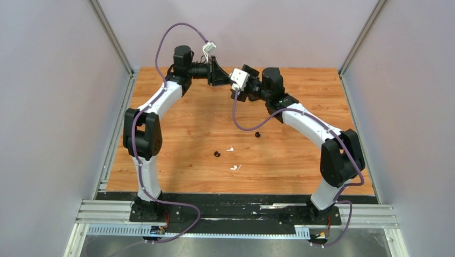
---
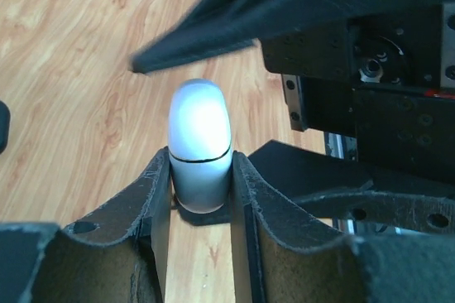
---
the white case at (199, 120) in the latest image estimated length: 50mm
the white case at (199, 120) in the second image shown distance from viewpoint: 121mm
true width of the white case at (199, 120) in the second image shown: 22mm
